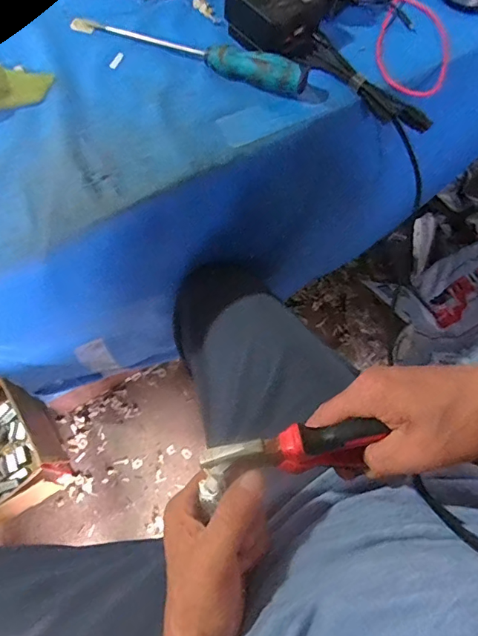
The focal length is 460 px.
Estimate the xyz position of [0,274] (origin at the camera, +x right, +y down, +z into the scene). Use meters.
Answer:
(-0.207, -0.038, 0.403)

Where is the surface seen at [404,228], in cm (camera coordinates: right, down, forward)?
(37.1, -20.0, 103.9)

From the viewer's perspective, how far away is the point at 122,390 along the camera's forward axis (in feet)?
3.252

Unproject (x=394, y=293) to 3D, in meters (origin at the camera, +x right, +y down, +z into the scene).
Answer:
(0.341, -0.053, 1.017)

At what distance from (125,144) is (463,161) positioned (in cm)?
72.0

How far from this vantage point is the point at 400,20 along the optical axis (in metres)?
0.534

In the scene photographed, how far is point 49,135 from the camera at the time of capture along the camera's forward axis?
0.438 metres

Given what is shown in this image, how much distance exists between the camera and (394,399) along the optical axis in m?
0.287

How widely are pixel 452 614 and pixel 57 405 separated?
2.813ft

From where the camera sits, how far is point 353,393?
30.3 centimetres

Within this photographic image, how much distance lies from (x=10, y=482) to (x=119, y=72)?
2.516ft

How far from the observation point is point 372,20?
0.531m

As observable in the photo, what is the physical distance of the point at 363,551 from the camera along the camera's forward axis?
29.6 centimetres

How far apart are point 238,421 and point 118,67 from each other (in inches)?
15.24

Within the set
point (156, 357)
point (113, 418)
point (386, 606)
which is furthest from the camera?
point (113, 418)

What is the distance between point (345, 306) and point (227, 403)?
656 mm

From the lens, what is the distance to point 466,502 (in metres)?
0.355

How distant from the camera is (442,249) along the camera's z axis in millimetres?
1066

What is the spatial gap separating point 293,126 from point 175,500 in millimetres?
364

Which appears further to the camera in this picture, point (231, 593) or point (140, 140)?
point (140, 140)

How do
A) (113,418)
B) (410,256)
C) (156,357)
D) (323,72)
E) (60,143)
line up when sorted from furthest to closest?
1. (410,256)
2. (113,418)
3. (156,357)
4. (323,72)
5. (60,143)

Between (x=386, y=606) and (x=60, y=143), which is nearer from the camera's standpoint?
(x=386, y=606)
